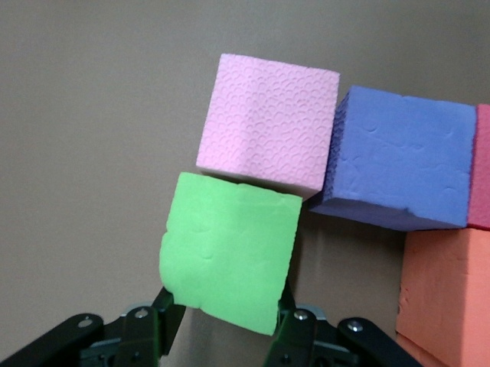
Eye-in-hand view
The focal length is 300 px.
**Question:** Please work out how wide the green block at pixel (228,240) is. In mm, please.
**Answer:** 57 mm

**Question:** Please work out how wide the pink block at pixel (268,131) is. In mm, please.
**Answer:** 58 mm

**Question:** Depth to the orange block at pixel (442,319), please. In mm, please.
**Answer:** 136 mm

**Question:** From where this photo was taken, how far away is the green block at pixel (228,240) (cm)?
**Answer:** 13.1 cm

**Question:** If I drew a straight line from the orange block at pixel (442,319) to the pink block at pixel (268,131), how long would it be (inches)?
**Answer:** 4.7 in

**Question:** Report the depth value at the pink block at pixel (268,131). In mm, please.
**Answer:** 139 mm

